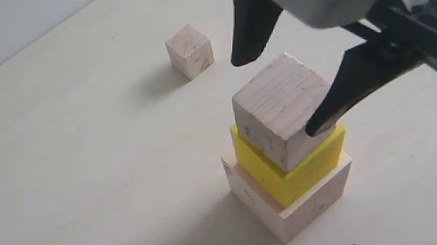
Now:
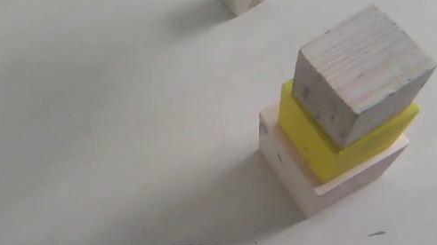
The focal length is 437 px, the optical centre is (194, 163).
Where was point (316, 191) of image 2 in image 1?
[281, 215]
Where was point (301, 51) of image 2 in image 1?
[233, 99]
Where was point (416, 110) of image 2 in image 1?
[343, 130]
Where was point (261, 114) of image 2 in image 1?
[222, 157]
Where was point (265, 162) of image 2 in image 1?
[238, 200]
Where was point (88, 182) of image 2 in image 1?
out of view
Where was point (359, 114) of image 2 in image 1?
[287, 140]
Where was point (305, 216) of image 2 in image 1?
[282, 242]
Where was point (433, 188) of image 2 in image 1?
[390, 197]
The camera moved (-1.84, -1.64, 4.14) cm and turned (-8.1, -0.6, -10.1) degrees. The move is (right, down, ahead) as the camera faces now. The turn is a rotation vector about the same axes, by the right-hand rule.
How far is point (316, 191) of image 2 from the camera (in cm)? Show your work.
Same point in image 1: (281, 215)
Lens distortion: small
Without the rotation = (281, 215) rotated by (8.1, 0.6, 10.1) degrees = (280, 168)
Parallax in x = 280 - 316 = -36 px
Pixels from centre = 280 - 194 = 86 px
Depth = (focal length * move right - pixels from centre * move ahead) / parallax = (437 * (-1.84) - 86 * 4.14) / (-36) = (-804.08 - 356.04) / (-36) = -1160.12 / (-36) = 32.2 cm
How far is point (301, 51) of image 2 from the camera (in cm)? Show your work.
Same point in image 1: (233, 99)
Lens distortion: small
Without the rotation = (233, 99) rotated by (8.1, 0.6, 10.1) degrees = (255, 43)
Parallax in x = 255 - 301 = -46 px
Pixels from centre = 255 - 194 = 61 px
Depth = (focal length * move right - pixels from centre * move ahead) / parallax = (437 * (-1.84) - 61 * 4.14) / (-46) = (-804.08 - 252.54) / (-46) = -1056.62 / (-46) = 23.0 cm
